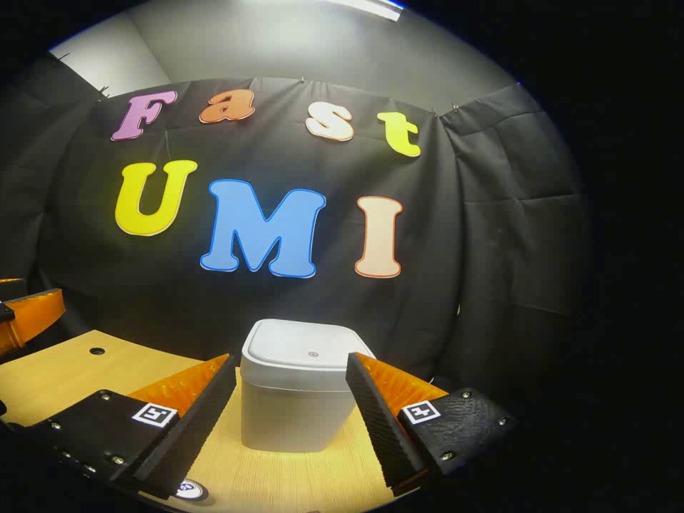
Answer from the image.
- depth check: the spot at 452,162 vs the spot at 194,259, which is farther
Format: JSON
- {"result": "spot at 452,162"}
- How far away does the spot at 226,159 sit from the point where this was shot in centimetres? Format: JSON
- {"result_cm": 58.3}
- What's the distance to the spot at 105,306 from the camera position in centimetres? Format: JSON
- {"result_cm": 40.8}
